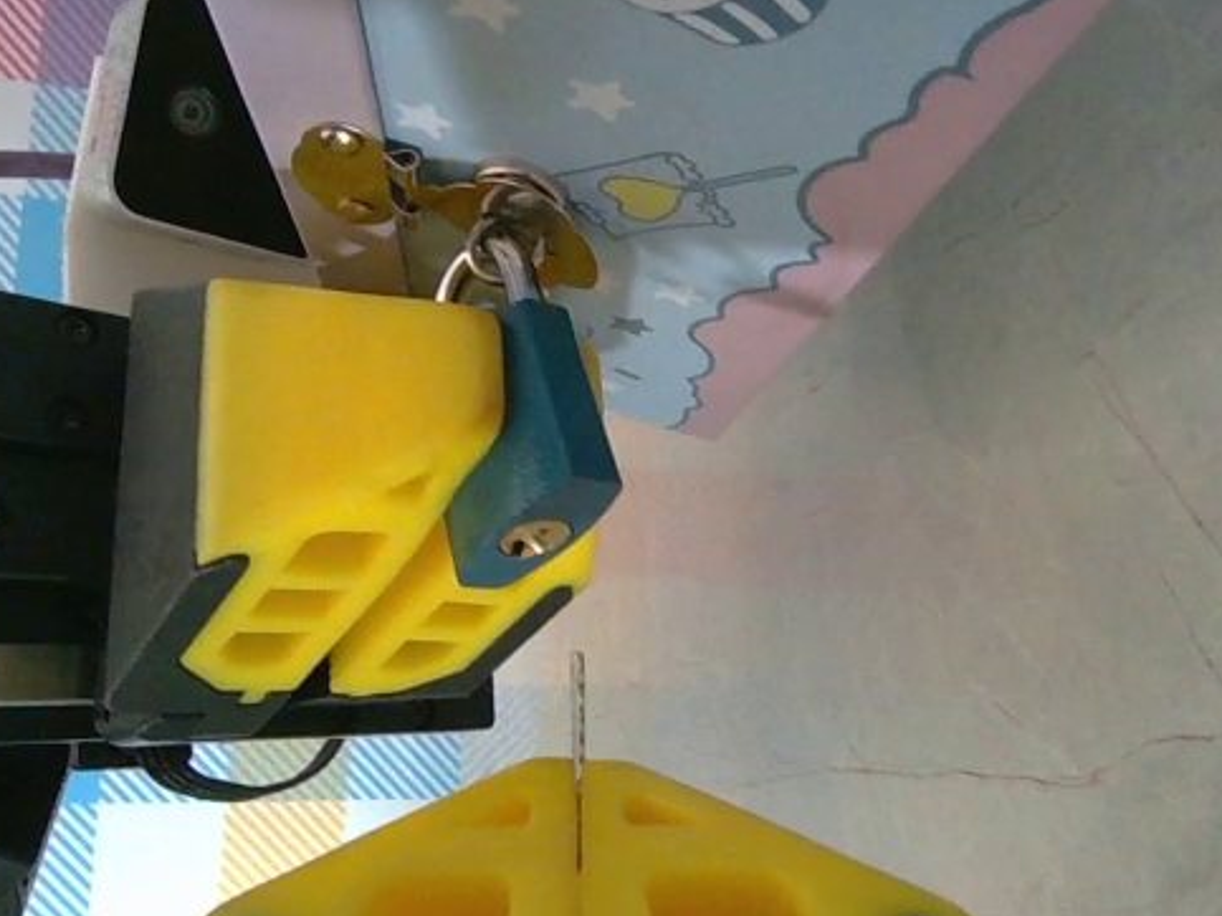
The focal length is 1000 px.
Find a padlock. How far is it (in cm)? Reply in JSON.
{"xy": [542, 484], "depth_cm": 10.4}
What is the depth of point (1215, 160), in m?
0.12
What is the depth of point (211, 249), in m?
0.18
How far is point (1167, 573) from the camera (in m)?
0.13
